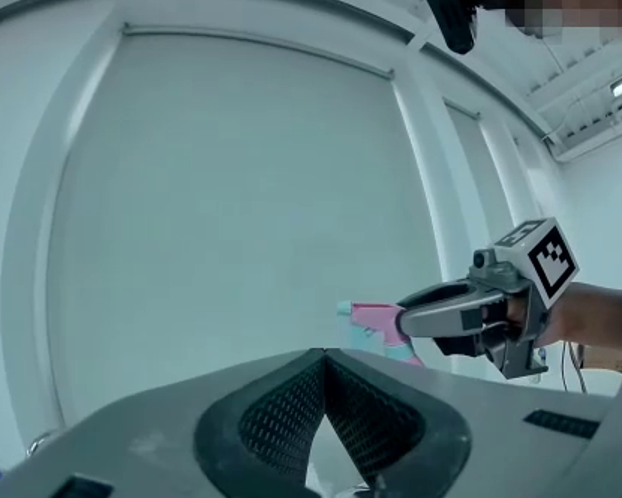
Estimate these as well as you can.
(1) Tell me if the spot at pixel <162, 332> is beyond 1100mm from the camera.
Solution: No.
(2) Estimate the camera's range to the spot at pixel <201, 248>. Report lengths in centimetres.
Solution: Around 64.1cm.
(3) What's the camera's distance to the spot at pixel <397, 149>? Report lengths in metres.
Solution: Around 1.019m.
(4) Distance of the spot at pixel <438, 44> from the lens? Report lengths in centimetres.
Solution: Around 99.6cm.
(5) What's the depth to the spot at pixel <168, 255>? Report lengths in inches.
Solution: Around 23.8in.
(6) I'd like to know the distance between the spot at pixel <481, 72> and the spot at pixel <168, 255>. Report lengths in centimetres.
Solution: Around 219.7cm.
